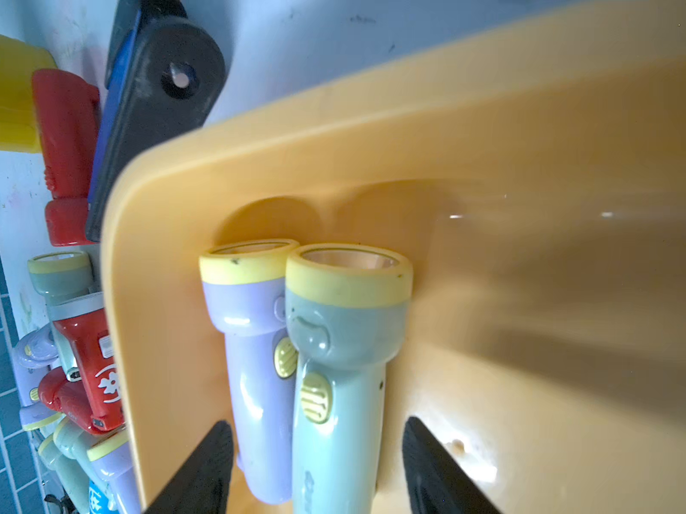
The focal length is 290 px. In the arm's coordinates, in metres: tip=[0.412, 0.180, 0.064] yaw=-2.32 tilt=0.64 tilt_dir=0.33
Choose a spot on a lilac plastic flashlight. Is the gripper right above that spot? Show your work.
Lilac plastic flashlight: pixel (251, 338)
Going straight down, the gripper lands at: (325, 415)
Offset right in the picture ~ -0.040 m
Offset up in the picture ~ 0.016 m
Picture right, in the arm's axes = (cos(yaw), sin(yaw)) = (cos(-2.32), sin(-2.32)) = (-0.681, -0.732)
Picture up, in the arm's axes = (-sin(yaw), cos(yaw)) = (0.732, -0.681)
Move = offset right * picture right + offset up * picture up = -0.040 * (-0.681, -0.732) + 0.016 * (0.732, -0.681) = (0.039, 0.018) m
New position = tip + move = (0.412, 0.180) + (0.039, 0.018) = (0.451, 0.198) m
Length of the move = sqrt(0.039**2 + 0.018**2) = 0.043 m
Lined up (within 0.02 m)? 0.043 >= 0.02, so no
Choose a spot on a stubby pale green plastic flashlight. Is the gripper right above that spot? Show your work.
Stubby pale green plastic flashlight: pixel (340, 355)
Going straight down, the gripper lands at: (325, 415)
Offset right in the picture ~ 0.005 m
Offset up in the picture ~ 0.024 m
Picture right, in the arm's axes = (cos(yaw), sin(yaw)) = (cos(-2.32), sin(-2.32)) = (-0.681, -0.732)
Picture up, in the arm's axes = (-sin(yaw), cos(yaw)) = (0.732, -0.681)
Move = offset right * picture right + offset up * picture up = 0.005 * (-0.681, -0.732) + 0.024 * (0.732, -0.681) = (0.014, -0.020) m
New position = tip + move = (0.412, 0.180) + (0.014, -0.020) = (0.426, 0.160) m
Length of the move = sqrt(0.014**2 + (-0.020)**2) = 0.024 m
Lined up (within 0.02 m)? 0.024 >= 0.02, so no
